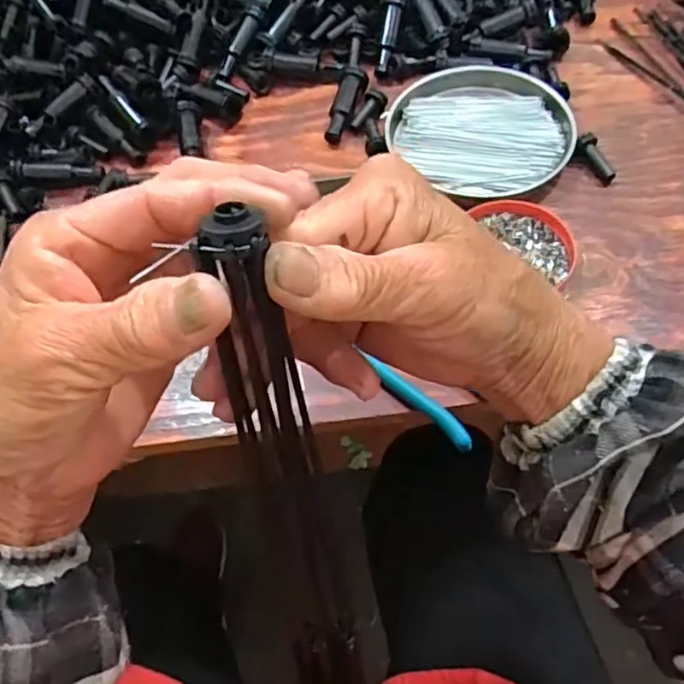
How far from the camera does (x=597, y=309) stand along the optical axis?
16.25 inches

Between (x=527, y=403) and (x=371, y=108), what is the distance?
1.109ft

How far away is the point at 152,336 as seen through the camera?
0.184m

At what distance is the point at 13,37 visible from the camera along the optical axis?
526 mm

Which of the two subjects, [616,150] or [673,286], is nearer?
[673,286]

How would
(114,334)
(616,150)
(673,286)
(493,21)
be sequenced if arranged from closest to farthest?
(114,334) < (673,286) < (616,150) < (493,21)

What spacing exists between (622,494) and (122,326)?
0.596 feet

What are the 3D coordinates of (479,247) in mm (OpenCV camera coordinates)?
(46, -32, 218)

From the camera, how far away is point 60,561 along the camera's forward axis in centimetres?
23.4

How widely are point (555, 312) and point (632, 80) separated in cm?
37.8

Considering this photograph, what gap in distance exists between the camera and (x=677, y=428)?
0.220m

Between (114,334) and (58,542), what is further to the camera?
(58,542)

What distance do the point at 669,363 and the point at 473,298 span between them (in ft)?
0.285

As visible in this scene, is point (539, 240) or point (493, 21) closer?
point (539, 240)

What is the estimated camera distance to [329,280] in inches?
7.70

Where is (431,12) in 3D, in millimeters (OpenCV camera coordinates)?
(74, -272, 537)

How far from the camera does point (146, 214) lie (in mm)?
203

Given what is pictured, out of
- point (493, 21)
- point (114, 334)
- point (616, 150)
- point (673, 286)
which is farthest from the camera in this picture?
point (493, 21)

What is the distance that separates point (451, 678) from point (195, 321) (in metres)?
0.384

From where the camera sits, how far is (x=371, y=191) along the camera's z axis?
21.6 cm

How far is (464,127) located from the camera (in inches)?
19.62

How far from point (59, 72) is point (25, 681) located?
467 millimetres

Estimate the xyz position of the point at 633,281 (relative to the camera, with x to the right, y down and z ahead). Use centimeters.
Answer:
(19.0, -3.9, 42.4)
